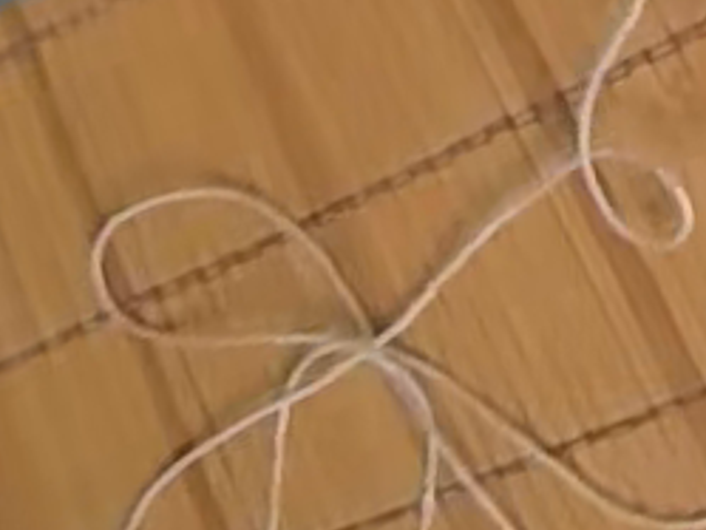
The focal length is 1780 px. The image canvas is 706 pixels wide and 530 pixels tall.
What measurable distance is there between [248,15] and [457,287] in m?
0.058

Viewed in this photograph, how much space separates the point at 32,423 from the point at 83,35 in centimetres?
6.9

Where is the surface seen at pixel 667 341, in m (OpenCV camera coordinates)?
(0.048, 0.012, 0.271)

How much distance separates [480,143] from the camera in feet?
0.916

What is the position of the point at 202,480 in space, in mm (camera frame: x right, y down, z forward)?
(-25, 37, 311)

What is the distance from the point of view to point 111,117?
0.317 metres

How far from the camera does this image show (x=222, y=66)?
0.303m

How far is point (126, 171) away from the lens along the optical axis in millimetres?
316

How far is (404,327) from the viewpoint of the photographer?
0.952 ft

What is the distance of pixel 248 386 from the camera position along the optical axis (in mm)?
308

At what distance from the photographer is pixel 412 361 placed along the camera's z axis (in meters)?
0.291

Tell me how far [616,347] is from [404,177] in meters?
0.044

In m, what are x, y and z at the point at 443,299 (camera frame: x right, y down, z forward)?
(0.015, 0.005, 0.287)

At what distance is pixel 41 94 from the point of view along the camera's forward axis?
32.2 cm

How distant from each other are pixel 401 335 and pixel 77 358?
65mm

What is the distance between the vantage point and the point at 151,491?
0.315 m

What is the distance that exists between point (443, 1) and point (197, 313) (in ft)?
0.238

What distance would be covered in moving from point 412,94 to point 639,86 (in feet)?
0.128
